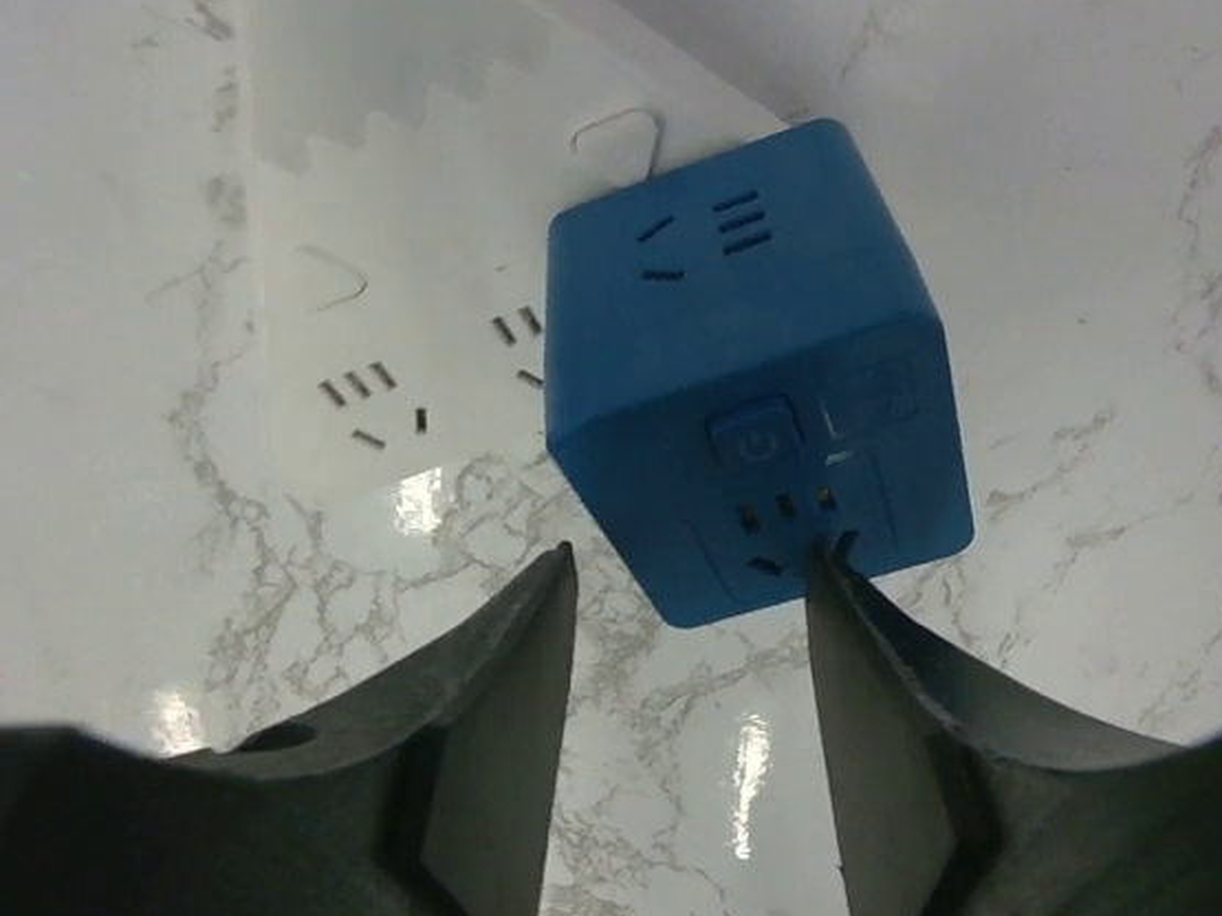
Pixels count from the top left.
**If the camera image were flipped horizontally, on which side of the blue socket cube at pixel [751, 388] would the white power strip at pixel [448, 91] appear, left or right?**
right

**Split the photo with one vertical cut so the blue socket cube at pixel [751, 388] and the white power strip at pixel [448, 91] land in different parts: is the white power strip at pixel [448, 91] in the right or left part?**
left

